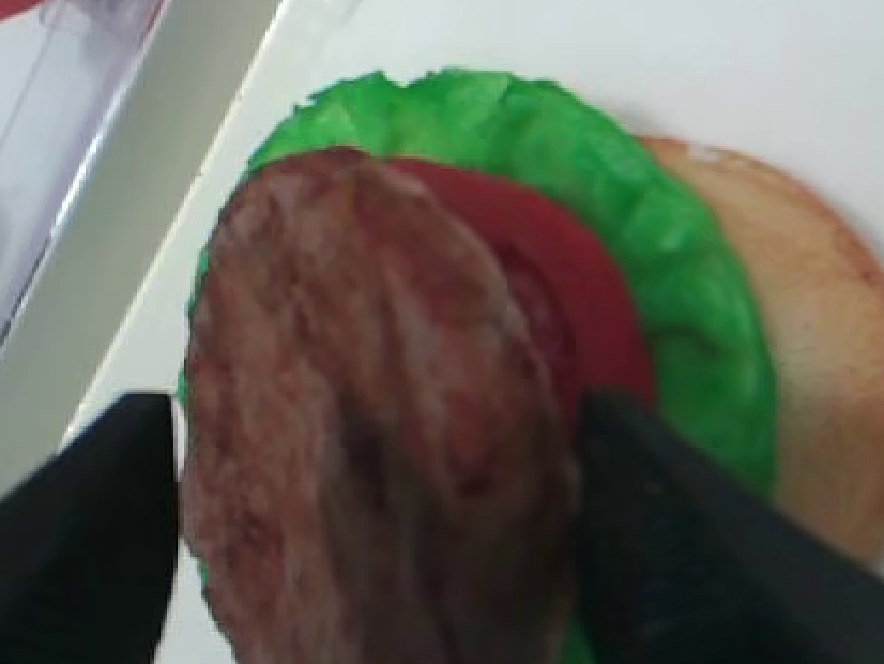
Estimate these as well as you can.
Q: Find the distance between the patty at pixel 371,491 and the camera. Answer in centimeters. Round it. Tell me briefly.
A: The depth is 11cm.
